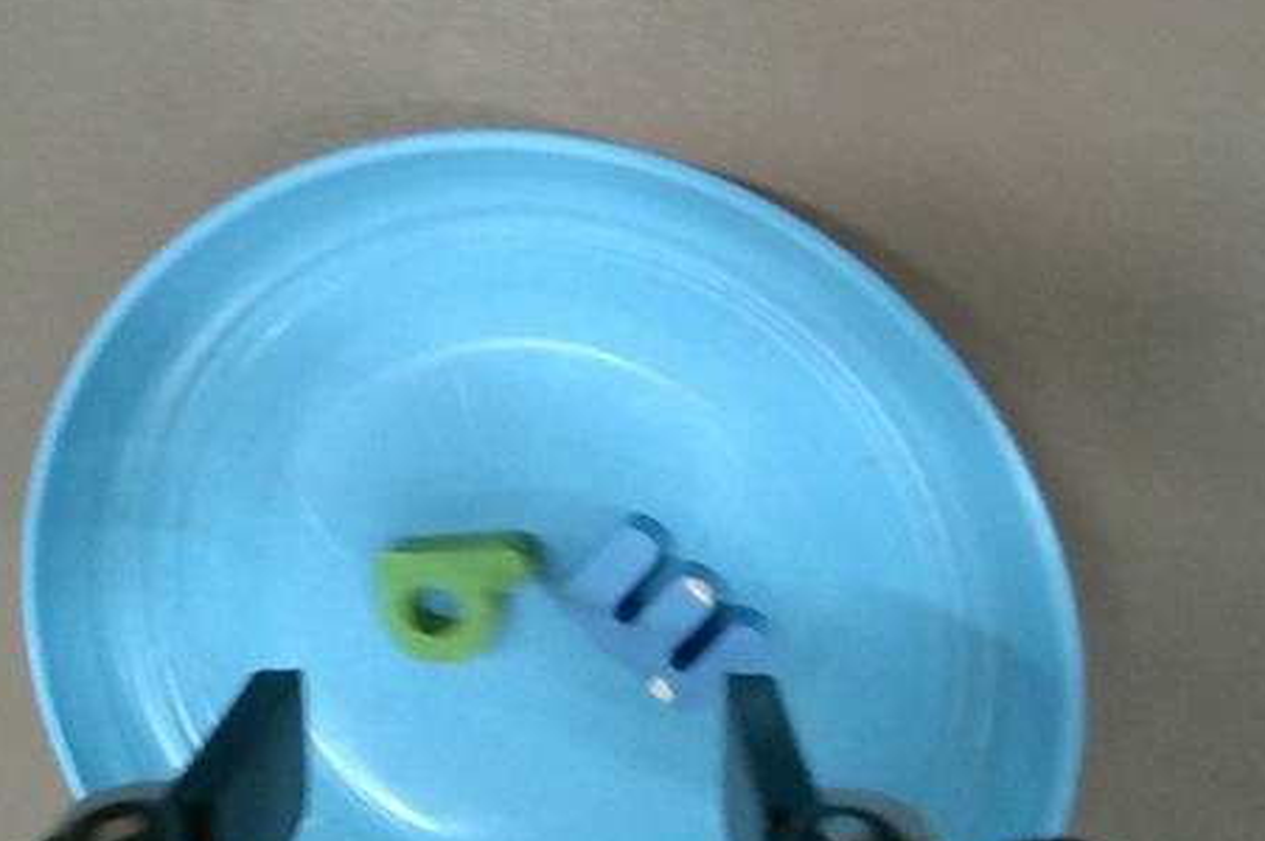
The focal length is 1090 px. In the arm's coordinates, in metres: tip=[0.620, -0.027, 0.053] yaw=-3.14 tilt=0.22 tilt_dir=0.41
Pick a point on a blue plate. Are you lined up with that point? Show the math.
Blue plate: at (553, 337)
Where the gripper would land: (574, 629)
Gap right in the picture ≈ -0.003 m
Gap up in the picture ≈ 0.056 m
Picture right, in the arm's axes = (cos(yaw), sin(yaw)) = (cos(-3.14), sin(-3.14)) = (-1.000, -0.002)
Picture up, in the arm's axes = (-sin(yaw), cos(yaw)) = (0.002, -1.000)
Move = gap right × picture right + gap up × picture up = -0.003 × (-1.000, -0.002) + 0.056 × (0.002, -1.000) = (0.003, -0.056) m
New position = tip + move = (0.620, -0.027) + (0.003, -0.056) = (0.623, -0.083) m
Distance to move = √(0.003² + (-0.056)²) = 0.056 m
Lined up (within 0.02 m)? 0.056 ≥ 0.02, so no
